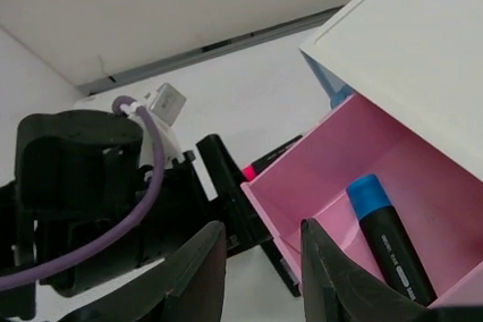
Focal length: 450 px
How much farther forward along the gripper's axis is the blue cap at pixel (365, 193) than the fingertips? [centimeters] Round it.

11 centimetres

Give me the side offset to the blue cap at pixel (365, 193), measured from the fingertips. [centimeters] Round it.

right by 7 centimetres

